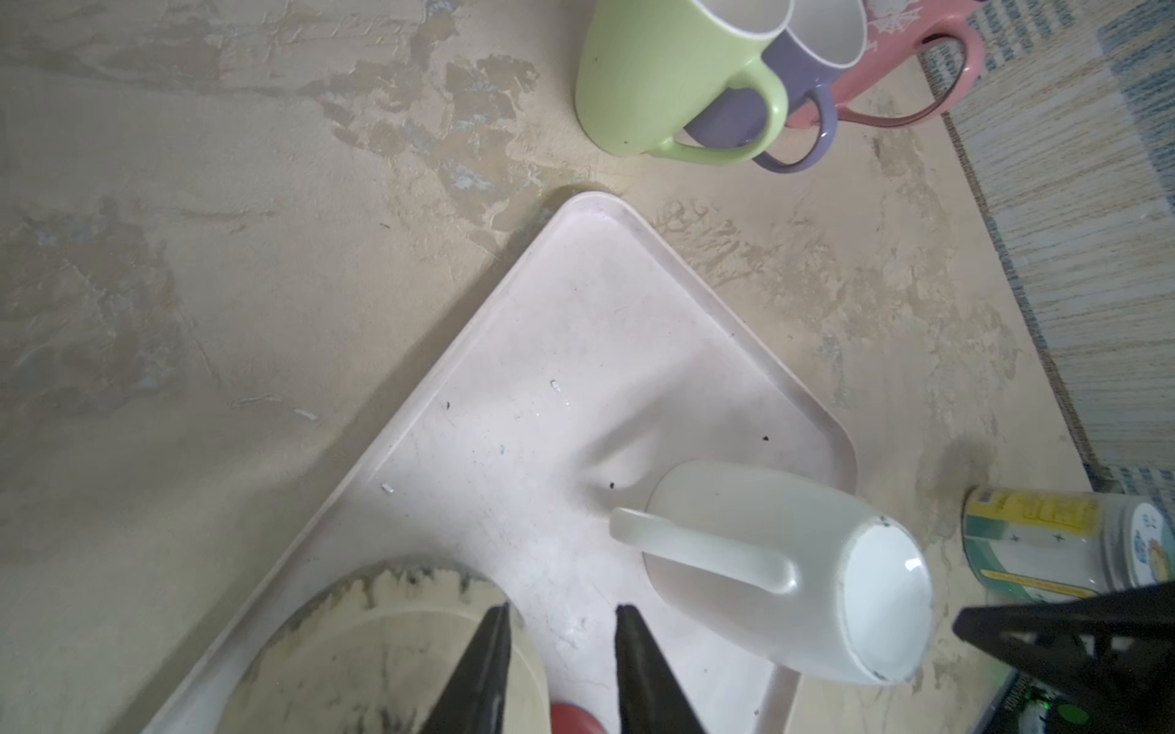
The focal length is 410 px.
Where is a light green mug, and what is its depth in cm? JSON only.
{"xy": [667, 52], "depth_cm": 18.8}
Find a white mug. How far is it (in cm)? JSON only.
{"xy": [777, 559], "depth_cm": 15.5}
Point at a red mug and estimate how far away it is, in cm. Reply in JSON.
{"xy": [912, 26], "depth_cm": 25.3}
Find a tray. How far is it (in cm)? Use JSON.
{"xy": [601, 375], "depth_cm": 23.6}
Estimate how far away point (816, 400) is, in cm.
28.2
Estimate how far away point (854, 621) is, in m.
0.143
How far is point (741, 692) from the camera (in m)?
0.237
